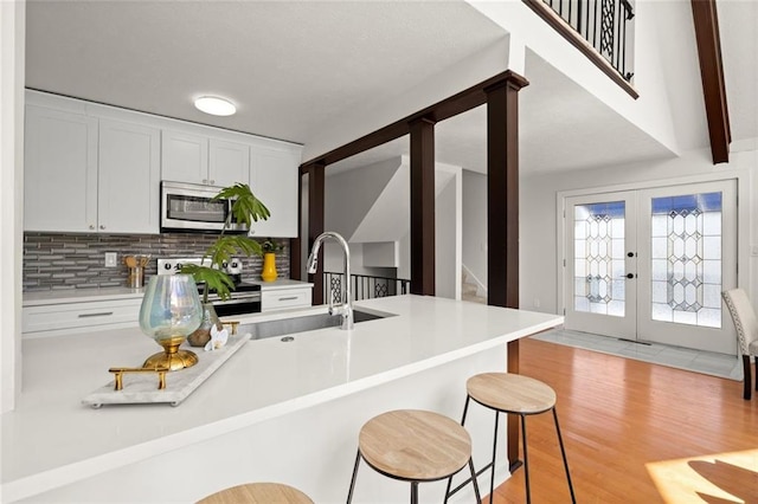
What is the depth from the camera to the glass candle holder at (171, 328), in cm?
86.3
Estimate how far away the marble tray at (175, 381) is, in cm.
73.6
